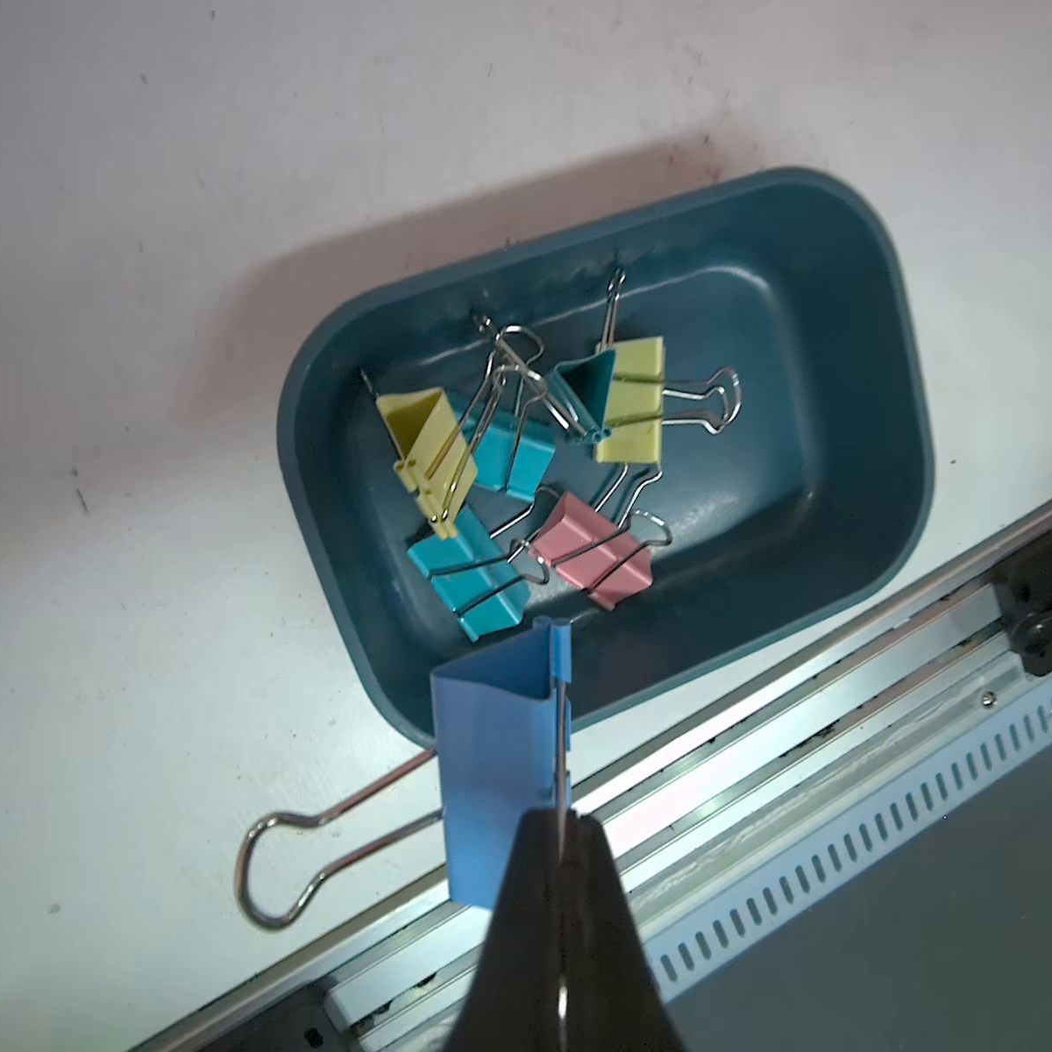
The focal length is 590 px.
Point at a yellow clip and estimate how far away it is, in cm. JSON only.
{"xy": [418, 414], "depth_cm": 21.2}
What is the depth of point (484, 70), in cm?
25.4
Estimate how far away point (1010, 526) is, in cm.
33.9
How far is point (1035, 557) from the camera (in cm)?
33.3
